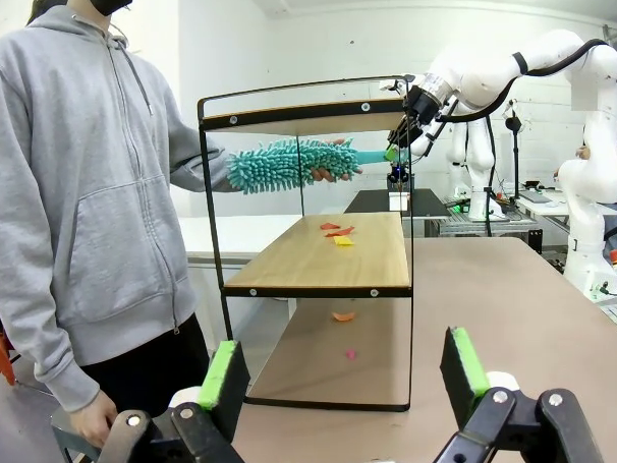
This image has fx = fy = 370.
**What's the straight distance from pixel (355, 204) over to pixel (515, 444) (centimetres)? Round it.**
~228 cm

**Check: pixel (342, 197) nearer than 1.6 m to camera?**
No

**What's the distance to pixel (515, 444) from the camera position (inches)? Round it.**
Close to 3 in.

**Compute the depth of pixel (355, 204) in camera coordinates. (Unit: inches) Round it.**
It's 92 in away.

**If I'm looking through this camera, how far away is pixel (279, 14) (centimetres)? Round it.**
Looks like 349 cm.

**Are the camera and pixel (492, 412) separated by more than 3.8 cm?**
Yes

